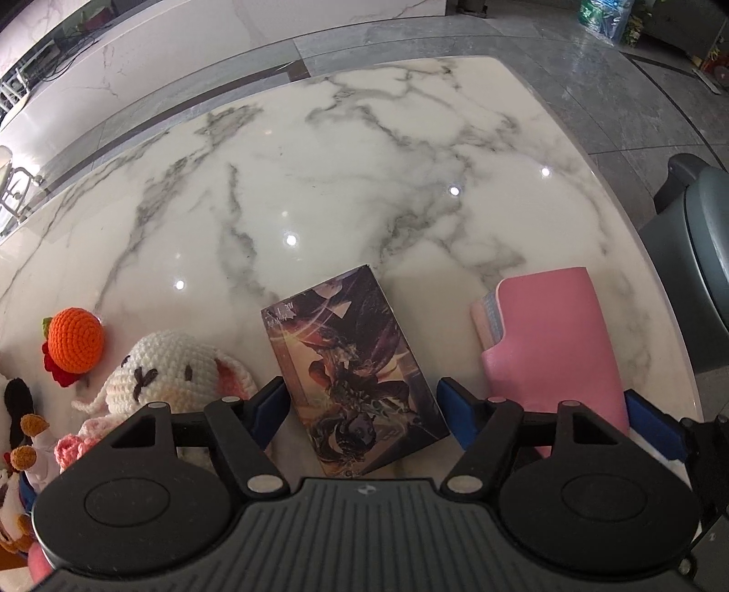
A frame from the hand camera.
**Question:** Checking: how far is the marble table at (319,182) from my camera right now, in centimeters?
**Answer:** 20.5 cm from the camera.

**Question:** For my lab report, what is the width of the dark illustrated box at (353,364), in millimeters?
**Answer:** Something like 53 mm.

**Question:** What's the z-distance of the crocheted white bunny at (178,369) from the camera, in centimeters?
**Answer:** That's 13.0 cm.

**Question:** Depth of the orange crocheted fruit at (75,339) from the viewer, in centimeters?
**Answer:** That's 14.6 cm.

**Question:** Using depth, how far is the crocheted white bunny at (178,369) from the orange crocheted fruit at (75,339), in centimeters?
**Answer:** Best guess: 9.3 cm.

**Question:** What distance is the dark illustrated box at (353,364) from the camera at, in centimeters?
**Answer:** It's about 13.8 cm away.

